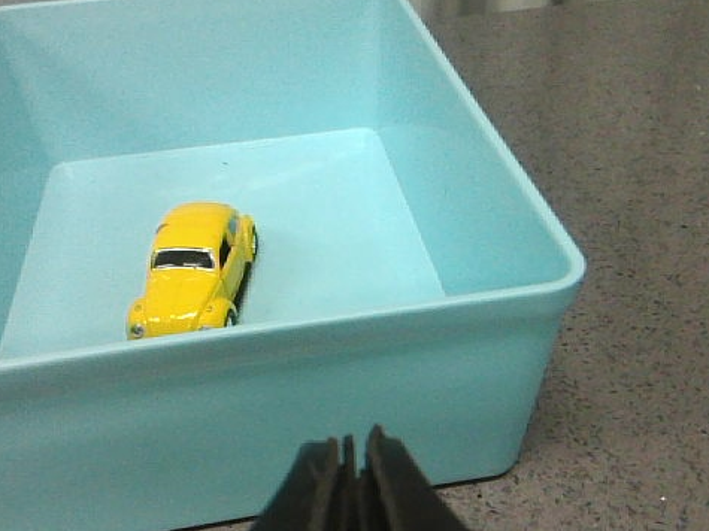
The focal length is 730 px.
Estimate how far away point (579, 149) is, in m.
0.480
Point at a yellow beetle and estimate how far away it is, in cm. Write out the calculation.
Position in the image: (205, 243)
Opposite edges: (150, 262), (238, 289)
Size in the image = sqrt((238 - 150)^2 + (289 - 262)^2) = 92 px
Real size ≈ 4.4 cm
Distance = focal length * real size / size in the image = 730 * 4.4 / 92 = 34.9 cm
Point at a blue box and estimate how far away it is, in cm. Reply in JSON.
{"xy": [417, 273], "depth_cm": 38.4}
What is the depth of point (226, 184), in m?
0.461
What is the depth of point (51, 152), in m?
0.477
